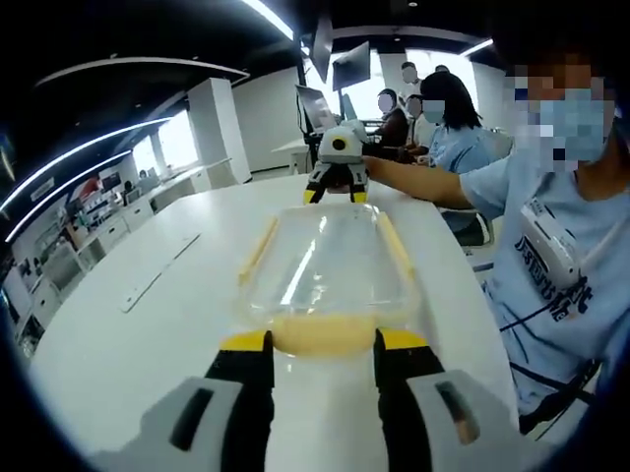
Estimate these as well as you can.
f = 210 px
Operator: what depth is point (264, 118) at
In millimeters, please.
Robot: 4094 mm.
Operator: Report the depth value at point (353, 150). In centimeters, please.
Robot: 33.6 cm.
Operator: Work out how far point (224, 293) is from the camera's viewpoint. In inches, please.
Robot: 10.7 in.
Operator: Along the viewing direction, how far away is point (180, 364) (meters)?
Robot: 0.166 m.
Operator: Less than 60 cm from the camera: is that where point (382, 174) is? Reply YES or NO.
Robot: YES.
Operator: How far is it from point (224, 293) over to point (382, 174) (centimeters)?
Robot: 38.1 cm.
